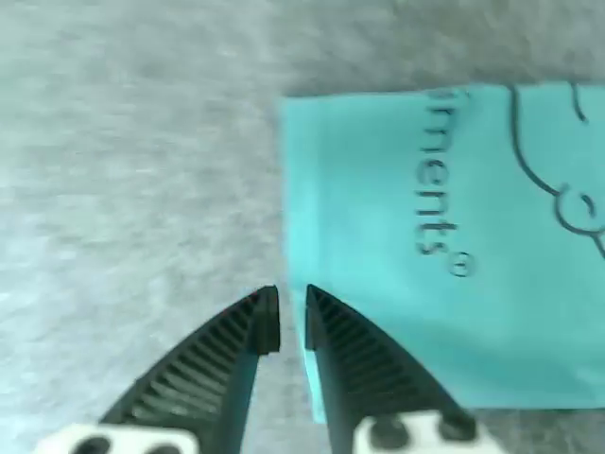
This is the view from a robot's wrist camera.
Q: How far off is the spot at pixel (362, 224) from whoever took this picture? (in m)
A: about 0.199 metres
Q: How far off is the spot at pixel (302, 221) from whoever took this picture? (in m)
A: about 0.201 metres
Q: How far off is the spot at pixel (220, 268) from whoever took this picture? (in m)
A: about 0.208 metres
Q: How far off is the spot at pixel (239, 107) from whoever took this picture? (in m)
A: about 0.192 metres
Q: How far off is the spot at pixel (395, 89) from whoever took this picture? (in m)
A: about 0.187 metres
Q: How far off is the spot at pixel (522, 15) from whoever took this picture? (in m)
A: about 0.178 metres
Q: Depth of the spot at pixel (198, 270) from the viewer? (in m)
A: about 0.209 metres
